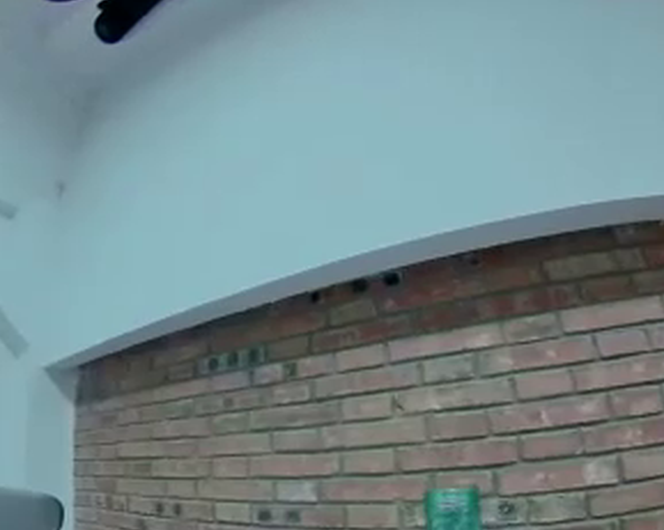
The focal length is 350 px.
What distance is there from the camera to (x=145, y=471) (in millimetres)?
819

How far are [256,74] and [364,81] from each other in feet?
1.40

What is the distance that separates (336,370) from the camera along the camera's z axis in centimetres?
78.5

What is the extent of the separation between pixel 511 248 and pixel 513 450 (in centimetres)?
43.4

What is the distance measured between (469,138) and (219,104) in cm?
83.6

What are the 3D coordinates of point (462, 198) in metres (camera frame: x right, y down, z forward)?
(0.258, -0.138, 0.719)

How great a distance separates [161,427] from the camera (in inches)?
34.35

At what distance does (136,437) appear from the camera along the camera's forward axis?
2.922 feet

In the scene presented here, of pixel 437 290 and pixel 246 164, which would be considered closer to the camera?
pixel 437 290

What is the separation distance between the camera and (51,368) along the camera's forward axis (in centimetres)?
102.5

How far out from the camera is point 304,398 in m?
0.78

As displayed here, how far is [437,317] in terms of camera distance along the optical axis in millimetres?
771

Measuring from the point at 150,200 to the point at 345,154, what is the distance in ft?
2.21

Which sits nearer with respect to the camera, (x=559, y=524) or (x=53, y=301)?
(x=559, y=524)

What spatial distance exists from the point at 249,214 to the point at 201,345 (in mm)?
407

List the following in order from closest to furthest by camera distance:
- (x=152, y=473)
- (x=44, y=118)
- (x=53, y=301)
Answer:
(x=152, y=473), (x=53, y=301), (x=44, y=118)

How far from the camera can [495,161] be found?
2.408ft

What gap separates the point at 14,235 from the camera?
119.5 cm

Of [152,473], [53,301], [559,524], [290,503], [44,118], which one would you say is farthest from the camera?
[44,118]

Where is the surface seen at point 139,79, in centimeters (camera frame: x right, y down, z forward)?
(-92.9, -104.1, 167.0)

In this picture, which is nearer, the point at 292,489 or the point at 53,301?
the point at 292,489

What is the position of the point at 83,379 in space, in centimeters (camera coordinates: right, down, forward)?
(-99.7, 40.3, 111.1)

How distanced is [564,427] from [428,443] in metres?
0.27
